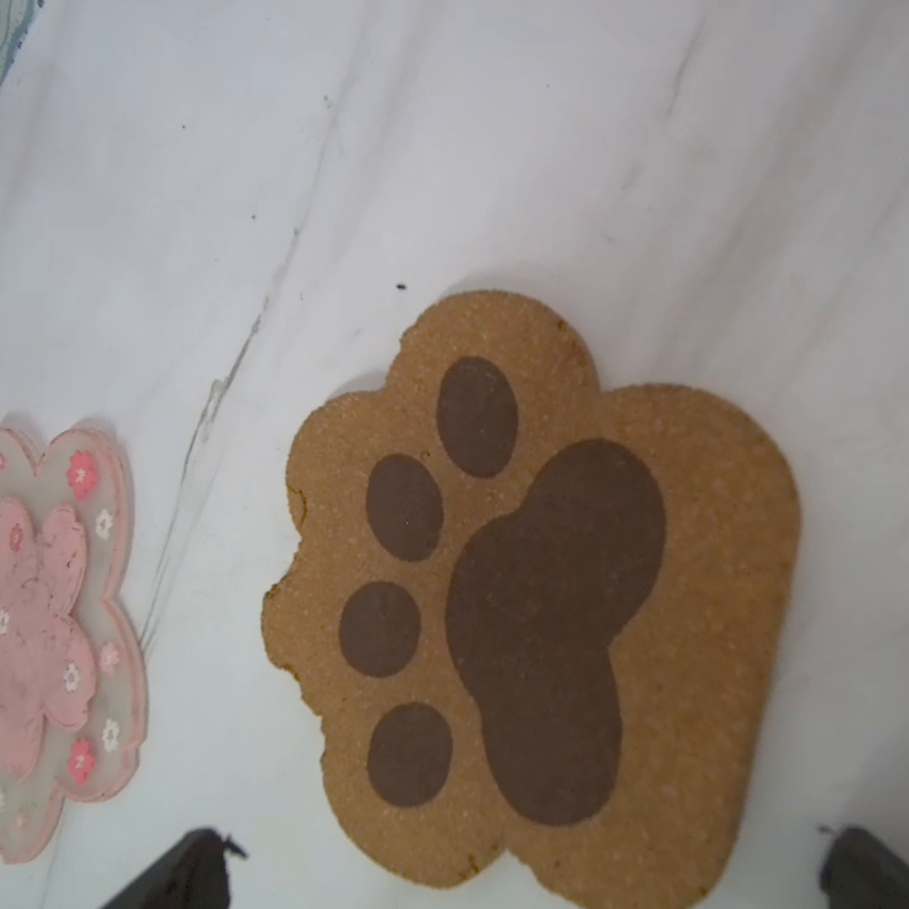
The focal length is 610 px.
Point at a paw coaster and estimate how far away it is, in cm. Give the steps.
Pixel: (528, 604)
Edge pixels: (466, 878), (577, 335)
Size in pixels = √((577 - 466)² + (878 - 335)²) = 554 px
Actual size ≈ 10.9 cm
Depth = focal length × actual size / size in pixels = 610 × 10.9 / 554 = 12.0 cm
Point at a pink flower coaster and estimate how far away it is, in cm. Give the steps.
Pixel: (43, 684)
Edge pixels: (19, 434), (52, 829)
Size in pixels = √((52 - 19)² + (829 - 434)²) = 396 px
Actual size ≈ 13.8 cm
Depth = focal length × actual size / size in pixels = 610 × 13.8 / 396 = 21.3 cm
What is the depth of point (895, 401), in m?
0.097
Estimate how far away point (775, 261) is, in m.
0.107
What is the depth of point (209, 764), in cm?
17.6
